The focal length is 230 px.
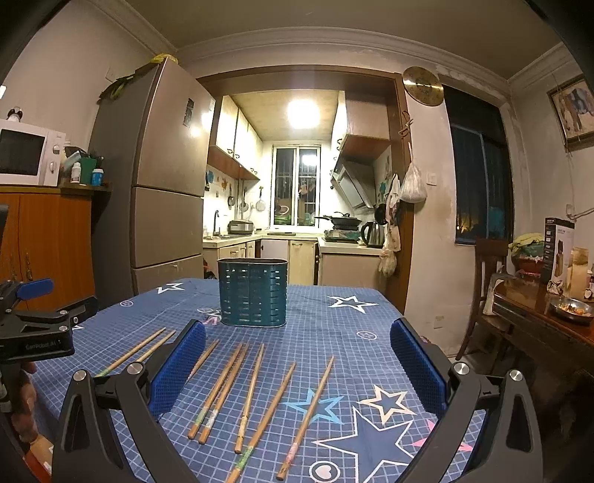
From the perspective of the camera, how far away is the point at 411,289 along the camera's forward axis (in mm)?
1349

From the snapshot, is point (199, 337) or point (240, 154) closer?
point (199, 337)

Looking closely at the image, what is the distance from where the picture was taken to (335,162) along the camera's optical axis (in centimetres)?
234.0

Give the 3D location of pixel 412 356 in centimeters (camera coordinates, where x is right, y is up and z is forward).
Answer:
(5.3, -4.7, 8.7)

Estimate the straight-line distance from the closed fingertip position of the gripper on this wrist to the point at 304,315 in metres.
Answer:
0.426

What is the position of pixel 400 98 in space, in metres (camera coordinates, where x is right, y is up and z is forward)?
(0.729, 1.084, 1.212)

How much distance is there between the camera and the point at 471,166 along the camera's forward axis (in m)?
1.292

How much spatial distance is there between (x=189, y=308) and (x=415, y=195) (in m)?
1.321

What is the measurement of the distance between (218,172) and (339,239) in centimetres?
180.5

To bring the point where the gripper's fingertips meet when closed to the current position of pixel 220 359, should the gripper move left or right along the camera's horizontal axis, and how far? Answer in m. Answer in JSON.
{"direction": "left", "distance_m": 0.123}

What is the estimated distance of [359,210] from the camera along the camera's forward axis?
8.537 ft

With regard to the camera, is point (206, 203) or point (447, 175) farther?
point (206, 203)

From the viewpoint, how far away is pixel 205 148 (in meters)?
1.228

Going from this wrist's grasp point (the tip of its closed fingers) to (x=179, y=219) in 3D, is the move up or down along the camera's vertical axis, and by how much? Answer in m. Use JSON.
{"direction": "up", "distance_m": 0.208}

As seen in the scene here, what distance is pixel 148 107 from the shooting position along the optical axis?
707 millimetres

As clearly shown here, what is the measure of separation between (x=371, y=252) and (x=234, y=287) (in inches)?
53.21

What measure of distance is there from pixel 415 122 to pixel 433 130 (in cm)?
14.5

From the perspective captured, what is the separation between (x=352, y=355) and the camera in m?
0.359

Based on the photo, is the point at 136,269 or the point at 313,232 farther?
the point at 313,232

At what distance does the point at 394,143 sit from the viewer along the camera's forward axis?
1.445m

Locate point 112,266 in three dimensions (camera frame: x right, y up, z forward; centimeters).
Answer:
(-85.4, -6.1, 81.2)

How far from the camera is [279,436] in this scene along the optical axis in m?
0.184

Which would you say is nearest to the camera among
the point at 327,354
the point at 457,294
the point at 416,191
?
the point at 327,354

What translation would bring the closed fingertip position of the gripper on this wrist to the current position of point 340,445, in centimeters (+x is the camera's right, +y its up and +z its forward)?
(4.4, -15.8, 3.9)

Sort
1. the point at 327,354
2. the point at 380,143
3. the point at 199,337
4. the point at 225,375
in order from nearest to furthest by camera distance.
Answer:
the point at 199,337 < the point at 225,375 < the point at 327,354 < the point at 380,143

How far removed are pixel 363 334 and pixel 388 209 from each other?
3.878 ft

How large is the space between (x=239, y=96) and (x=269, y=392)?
8.461 feet
